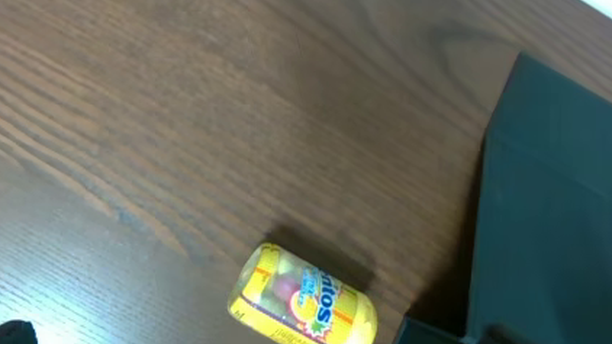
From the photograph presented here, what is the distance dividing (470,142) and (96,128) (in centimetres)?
29.7

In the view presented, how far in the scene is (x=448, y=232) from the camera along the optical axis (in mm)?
392

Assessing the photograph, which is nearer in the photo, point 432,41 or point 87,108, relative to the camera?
point 87,108

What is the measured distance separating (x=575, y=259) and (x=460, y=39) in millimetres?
193

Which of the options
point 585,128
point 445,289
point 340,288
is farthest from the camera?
point 585,128

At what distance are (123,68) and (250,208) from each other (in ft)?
0.47

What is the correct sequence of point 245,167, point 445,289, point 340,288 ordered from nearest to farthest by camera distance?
1. point 340,288
2. point 245,167
3. point 445,289

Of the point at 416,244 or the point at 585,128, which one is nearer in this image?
the point at 416,244

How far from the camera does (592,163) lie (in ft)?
1.40

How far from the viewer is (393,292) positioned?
1.235 feet

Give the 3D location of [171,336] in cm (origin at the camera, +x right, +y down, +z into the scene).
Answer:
(-9.8, 12.0, 33.4)

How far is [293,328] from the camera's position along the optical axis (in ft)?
0.99

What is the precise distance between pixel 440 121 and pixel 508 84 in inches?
2.77

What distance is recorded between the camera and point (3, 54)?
0.32 m

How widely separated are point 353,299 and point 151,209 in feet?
0.52

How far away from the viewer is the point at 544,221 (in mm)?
379

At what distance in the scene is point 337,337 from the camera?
0.30 m

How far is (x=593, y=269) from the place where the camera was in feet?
1.23

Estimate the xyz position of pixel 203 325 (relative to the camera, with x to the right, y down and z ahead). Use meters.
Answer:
(-0.076, 0.114, 0.340)

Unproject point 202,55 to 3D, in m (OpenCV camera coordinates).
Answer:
(-0.081, -0.089, 0.358)

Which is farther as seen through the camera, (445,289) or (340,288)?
(445,289)

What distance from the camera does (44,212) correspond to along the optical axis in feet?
1.05
